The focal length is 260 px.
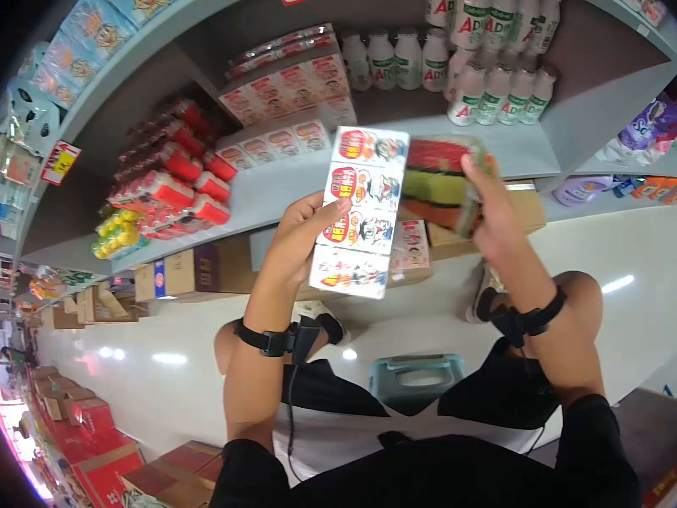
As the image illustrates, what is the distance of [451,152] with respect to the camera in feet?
0.911

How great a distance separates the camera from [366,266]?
0.963ft

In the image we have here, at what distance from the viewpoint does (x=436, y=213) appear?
335 millimetres

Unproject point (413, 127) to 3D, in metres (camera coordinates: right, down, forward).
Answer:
(0.130, -0.229, 0.414)

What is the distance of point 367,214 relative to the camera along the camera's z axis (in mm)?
294

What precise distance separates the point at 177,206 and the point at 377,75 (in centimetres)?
44.1

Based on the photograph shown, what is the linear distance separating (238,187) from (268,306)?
29.9 centimetres

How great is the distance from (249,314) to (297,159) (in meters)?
0.305

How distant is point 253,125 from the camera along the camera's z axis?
15.94 inches

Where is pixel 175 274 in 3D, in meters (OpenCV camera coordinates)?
(-0.469, 0.051, 0.636)

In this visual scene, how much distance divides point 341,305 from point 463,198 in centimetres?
68.4

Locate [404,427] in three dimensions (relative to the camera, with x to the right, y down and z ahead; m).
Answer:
(0.109, 0.304, 0.373)

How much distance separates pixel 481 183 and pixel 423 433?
0.389m

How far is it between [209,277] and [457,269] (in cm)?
78.7

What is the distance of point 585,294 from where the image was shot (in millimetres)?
255

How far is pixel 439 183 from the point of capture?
305 mm

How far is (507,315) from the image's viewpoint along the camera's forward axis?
295 millimetres

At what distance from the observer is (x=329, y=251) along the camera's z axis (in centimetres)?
30.2
